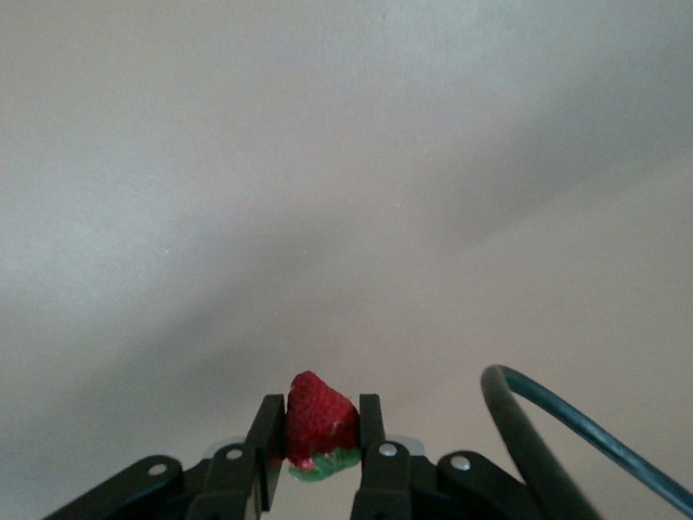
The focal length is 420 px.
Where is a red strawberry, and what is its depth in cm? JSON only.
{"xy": [321, 416], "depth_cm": 14.3}
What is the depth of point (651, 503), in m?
0.401
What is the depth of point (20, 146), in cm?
30.1
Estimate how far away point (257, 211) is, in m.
0.319
